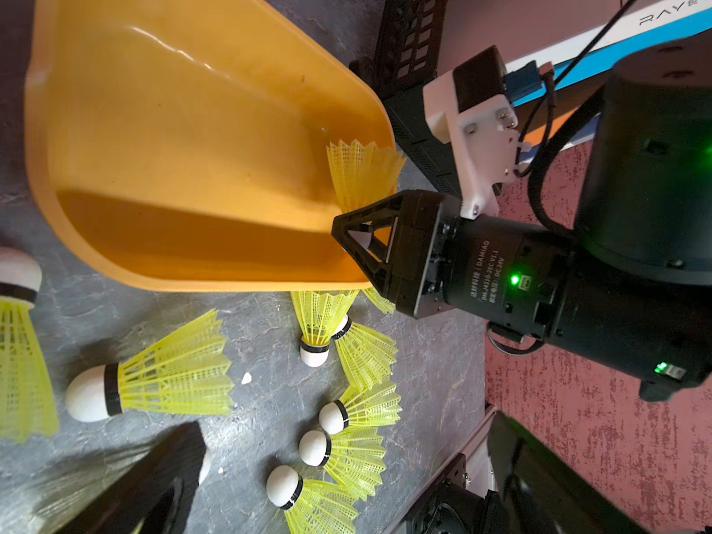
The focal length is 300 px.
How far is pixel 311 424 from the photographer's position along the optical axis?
297mm

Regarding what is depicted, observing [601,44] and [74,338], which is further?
[601,44]

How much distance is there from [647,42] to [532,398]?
656mm

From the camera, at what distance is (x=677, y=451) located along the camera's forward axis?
0.558 m

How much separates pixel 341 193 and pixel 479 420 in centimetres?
64.1

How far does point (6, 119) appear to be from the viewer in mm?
141

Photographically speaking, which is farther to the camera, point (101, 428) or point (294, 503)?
point (294, 503)

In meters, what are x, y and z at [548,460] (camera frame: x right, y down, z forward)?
(0.047, 0.045, 0.075)

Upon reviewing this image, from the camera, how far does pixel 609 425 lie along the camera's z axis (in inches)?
24.28

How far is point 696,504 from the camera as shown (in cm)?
54.3

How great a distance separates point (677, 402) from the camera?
0.558 metres

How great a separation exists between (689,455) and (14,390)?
0.885m

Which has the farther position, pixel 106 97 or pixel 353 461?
pixel 353 461

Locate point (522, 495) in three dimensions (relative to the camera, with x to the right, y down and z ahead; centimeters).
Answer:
(4.5, 5.8, 8.3)

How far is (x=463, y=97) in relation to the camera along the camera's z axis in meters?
0.178

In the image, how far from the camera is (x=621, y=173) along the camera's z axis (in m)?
0.099

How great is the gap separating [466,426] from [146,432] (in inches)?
23.21
